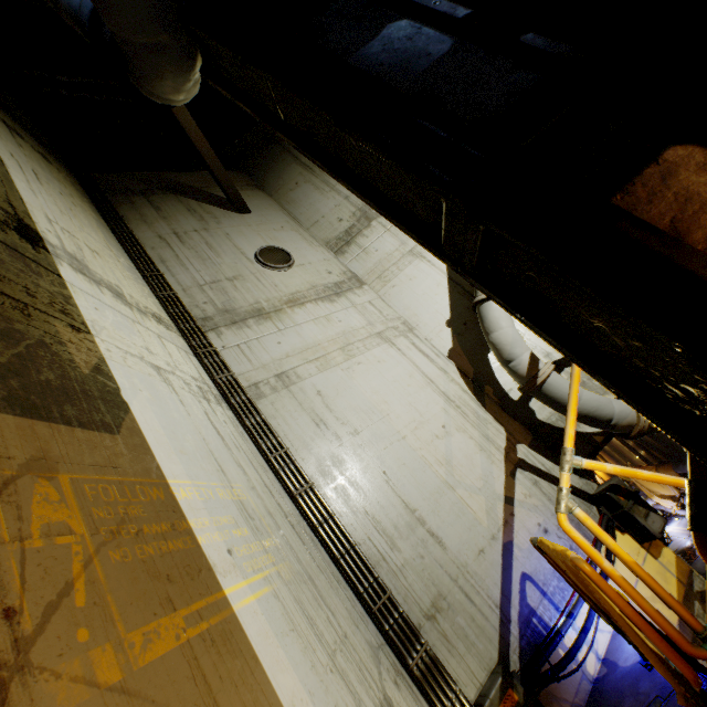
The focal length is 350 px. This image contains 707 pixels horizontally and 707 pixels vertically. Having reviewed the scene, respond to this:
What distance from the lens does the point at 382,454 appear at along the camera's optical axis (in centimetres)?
503

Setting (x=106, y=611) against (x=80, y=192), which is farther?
(x=80, y=192)

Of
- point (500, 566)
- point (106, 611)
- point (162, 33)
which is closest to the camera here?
point (106, 611)

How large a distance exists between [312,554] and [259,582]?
1.24m

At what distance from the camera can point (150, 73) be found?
7.66 feet

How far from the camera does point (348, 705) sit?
2297 mm

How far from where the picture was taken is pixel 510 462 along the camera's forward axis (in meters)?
5.57

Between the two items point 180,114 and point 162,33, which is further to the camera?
point 180,114

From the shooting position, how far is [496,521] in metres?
4.80

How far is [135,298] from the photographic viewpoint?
15.9 feet

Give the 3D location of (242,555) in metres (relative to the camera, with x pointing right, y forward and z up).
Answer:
(-0.79, 2.53, -1.44)

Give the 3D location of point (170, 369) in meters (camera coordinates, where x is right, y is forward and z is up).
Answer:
(-2.08, 4.02, -0.18)

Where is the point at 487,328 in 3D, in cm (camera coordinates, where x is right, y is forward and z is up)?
(220, 578, 41)

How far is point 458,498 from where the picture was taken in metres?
4.88

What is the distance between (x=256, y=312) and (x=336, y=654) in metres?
5.01

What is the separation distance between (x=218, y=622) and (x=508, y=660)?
139 inches

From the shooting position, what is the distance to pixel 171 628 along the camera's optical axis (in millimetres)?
1621

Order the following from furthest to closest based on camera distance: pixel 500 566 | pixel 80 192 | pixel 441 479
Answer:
1. pixel 80 192
2. pixel 441 479
3. pixel 500 566

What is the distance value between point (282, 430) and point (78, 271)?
2979mm

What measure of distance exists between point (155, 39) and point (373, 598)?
4.92m

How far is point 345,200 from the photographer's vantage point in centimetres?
895

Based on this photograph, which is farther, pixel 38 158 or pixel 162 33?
pixel 38 158

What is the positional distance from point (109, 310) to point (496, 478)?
5.49 m
